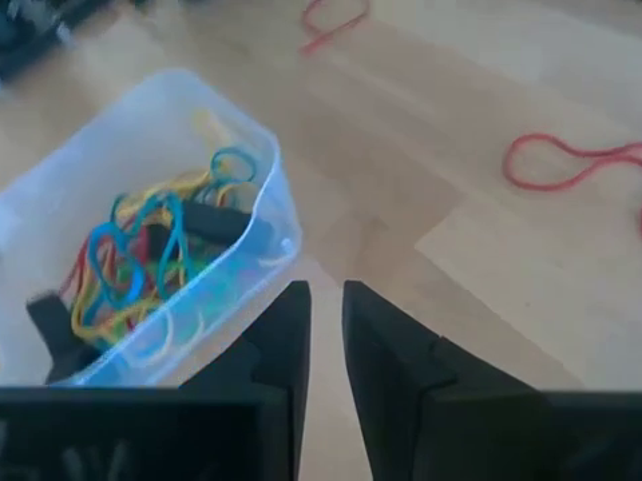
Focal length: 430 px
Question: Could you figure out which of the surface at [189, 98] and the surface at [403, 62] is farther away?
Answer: the surface at [403, 62]

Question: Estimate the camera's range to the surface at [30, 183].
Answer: 26.1 cm

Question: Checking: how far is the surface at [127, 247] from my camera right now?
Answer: 27.2 cm

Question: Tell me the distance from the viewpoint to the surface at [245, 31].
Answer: 43.1 cm

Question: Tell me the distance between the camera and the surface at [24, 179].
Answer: 25.7 cm

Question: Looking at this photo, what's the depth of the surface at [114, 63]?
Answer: 46.6 cm

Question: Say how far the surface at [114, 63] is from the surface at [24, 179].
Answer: 26.7 cm

